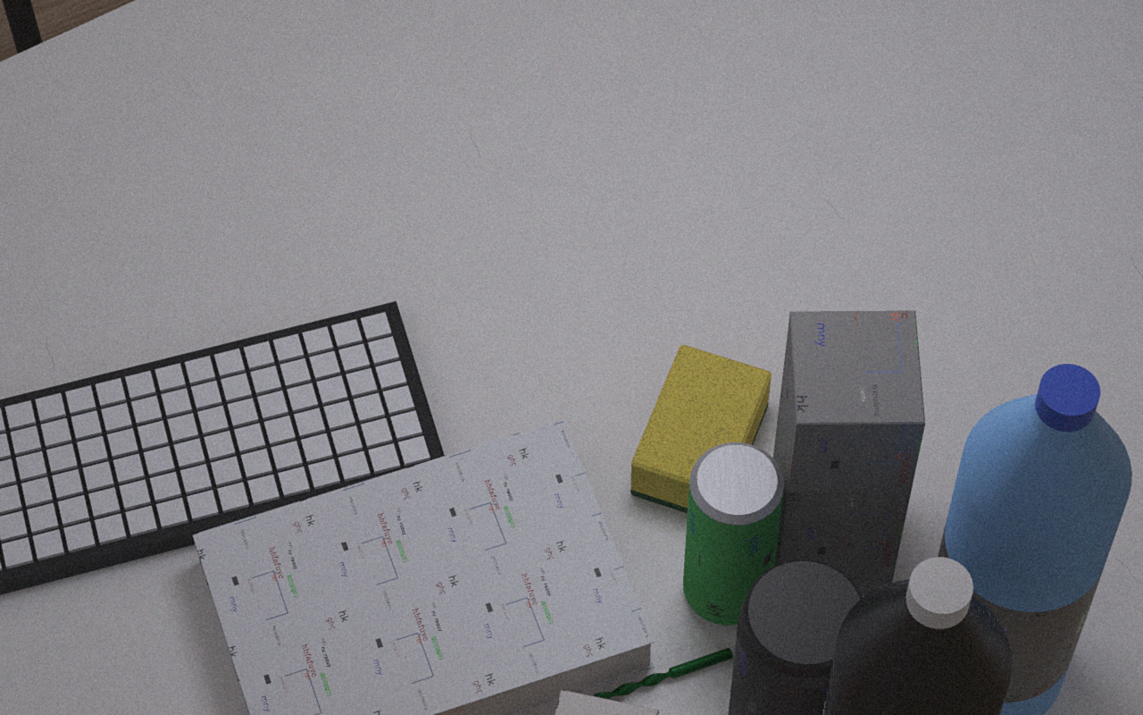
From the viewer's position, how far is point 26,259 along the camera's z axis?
5.674ft

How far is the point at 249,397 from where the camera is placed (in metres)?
1.656

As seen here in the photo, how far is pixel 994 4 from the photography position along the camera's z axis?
72.38 inches

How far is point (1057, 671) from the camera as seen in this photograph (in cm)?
150.3

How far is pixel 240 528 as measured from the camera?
1583 mm

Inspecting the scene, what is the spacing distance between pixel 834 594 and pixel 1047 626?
0.117 meters

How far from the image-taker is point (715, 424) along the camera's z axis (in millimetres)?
1614

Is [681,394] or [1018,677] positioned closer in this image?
[1018,677]

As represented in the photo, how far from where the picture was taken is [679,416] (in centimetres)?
161.7

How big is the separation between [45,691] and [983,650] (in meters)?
0.585

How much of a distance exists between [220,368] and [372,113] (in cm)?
23.1

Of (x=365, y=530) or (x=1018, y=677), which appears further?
(x=365, y=530)

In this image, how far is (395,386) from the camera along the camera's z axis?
5.443 ft

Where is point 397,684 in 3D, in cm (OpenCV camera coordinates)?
(-10.0, 18.8, 152.8)

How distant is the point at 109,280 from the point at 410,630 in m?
0.341

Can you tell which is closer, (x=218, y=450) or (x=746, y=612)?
(x=746, y=612)

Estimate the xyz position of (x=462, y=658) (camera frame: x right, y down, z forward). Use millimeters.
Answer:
(-63, 174, 1537)

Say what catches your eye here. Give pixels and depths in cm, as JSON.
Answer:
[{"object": "bottle", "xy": [1039, 523], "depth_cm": 134.6}]
